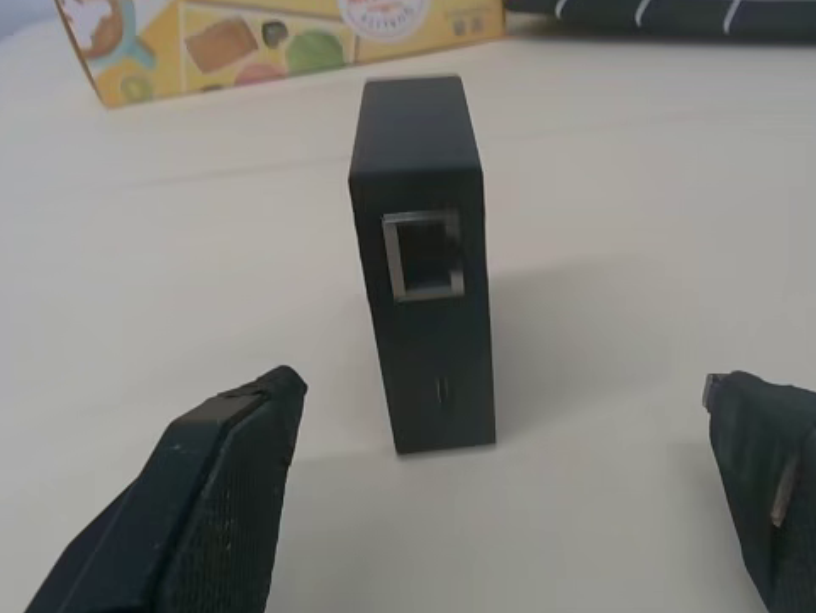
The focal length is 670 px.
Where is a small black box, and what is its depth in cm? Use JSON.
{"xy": [416, 168], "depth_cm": 9.3}
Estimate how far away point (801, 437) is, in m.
0.073
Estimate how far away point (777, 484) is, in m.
0.079
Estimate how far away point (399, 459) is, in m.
0.125
